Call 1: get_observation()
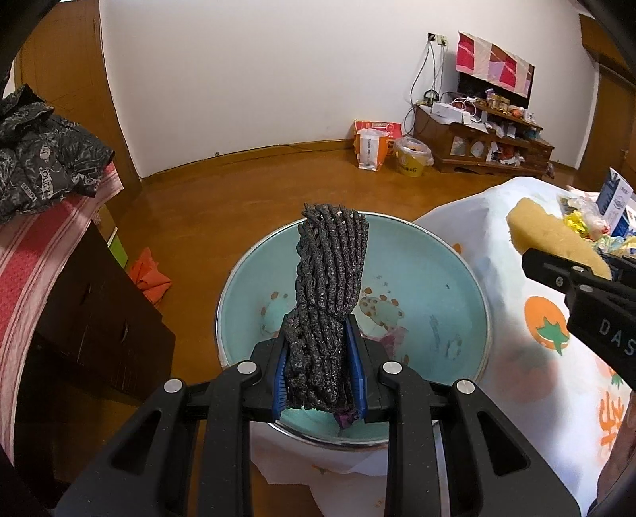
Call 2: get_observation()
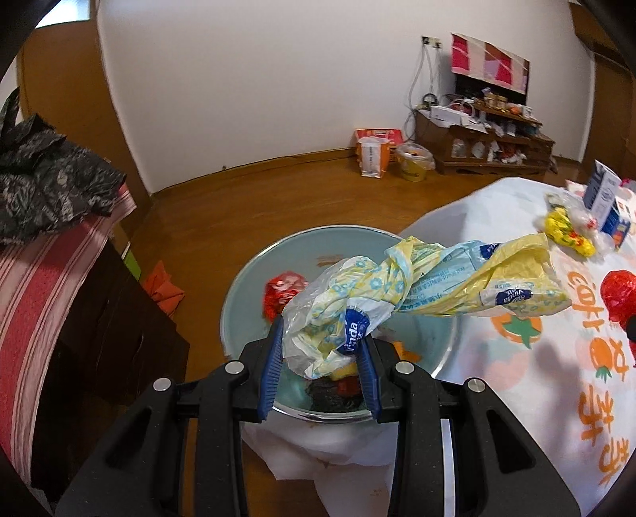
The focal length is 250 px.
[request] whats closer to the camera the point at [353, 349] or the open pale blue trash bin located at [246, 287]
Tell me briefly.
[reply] The point at [353, 349] is closest.
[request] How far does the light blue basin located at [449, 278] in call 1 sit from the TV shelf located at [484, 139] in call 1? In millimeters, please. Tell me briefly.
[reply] roughly 1842 mm
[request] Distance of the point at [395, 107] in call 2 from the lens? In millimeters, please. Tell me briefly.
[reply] Estimated at 1605 mm.
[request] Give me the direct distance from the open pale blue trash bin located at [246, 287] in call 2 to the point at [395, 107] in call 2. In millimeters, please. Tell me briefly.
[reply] They're about 1961 mm apart.
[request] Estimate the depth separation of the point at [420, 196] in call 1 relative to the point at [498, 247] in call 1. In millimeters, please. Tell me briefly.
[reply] The point at [420, 196] in call 1 is farther by 1150 mm.
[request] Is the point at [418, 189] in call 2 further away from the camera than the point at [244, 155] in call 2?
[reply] No
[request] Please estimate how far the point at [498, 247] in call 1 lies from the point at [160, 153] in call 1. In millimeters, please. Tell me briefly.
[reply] Close to 2242 mm.
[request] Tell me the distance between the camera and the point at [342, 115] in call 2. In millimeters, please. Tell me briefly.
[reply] About 1643 mm.
